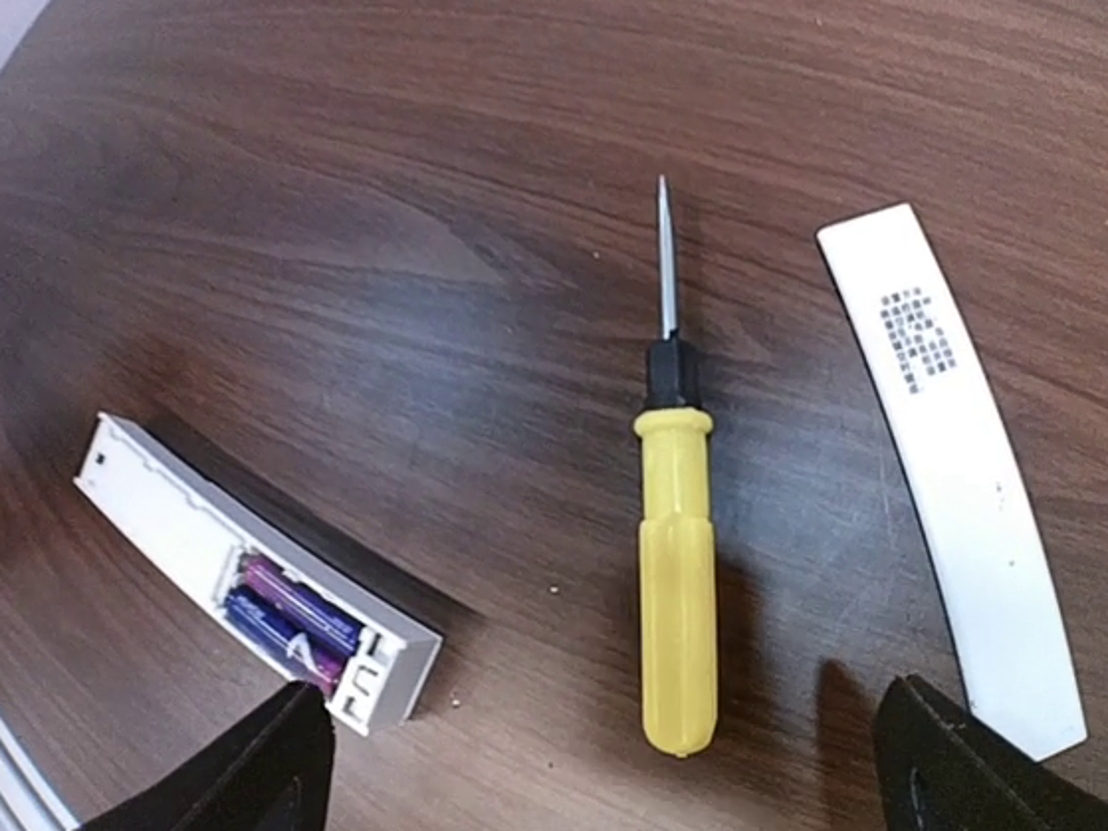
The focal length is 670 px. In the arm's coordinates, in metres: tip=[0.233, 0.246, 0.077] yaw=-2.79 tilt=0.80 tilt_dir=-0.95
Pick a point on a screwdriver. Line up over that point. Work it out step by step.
Screwdriver: at (674, 536)
Going straight down, the gripper lands at: (665, 687)
Offset right in the image ≈ 0.004 m
Offset up in the image ≈ 0.035 m
Image right, in the arm's axes = (cos(yaw), sin(yaw)) = (cos(-2.79), sin(-2.79)) = (-0.939, -0.344)
Image up, in the arm's axes = (-sin(yaw), cos(yaw)) = (0.344, -0.939)
Move = offset right × image right + offset up × image up = 0.004 × (-0.939, -0.344) + 0.035 × (0.344, -0.939) = (0.008, -0.034) m
Goal = tip + move = (0.233, 0.246) + (0.008, -0.034) = (0.241, 0.212) m
Distance to move = √(0.008² + (-0.034)²) = 0.035 m
Lined up before moving (within 0.02 m)? 0.035 ≥ 0.02, so no
